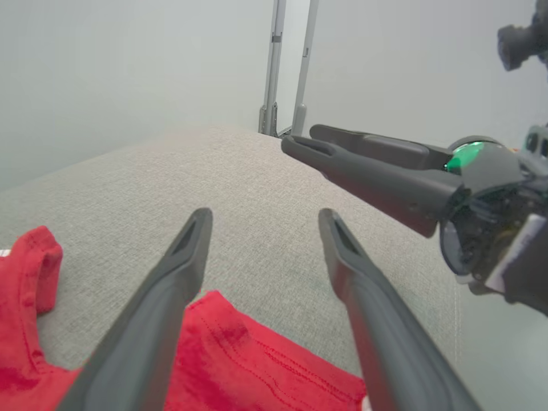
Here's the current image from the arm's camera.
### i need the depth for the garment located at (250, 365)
The depth is 0.165 metres.

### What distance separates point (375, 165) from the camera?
I'd say 0.121 metres.

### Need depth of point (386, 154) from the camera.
The depth is 0.167 metres.

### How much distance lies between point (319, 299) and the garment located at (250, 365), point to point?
Straight line: 0.078 metres.

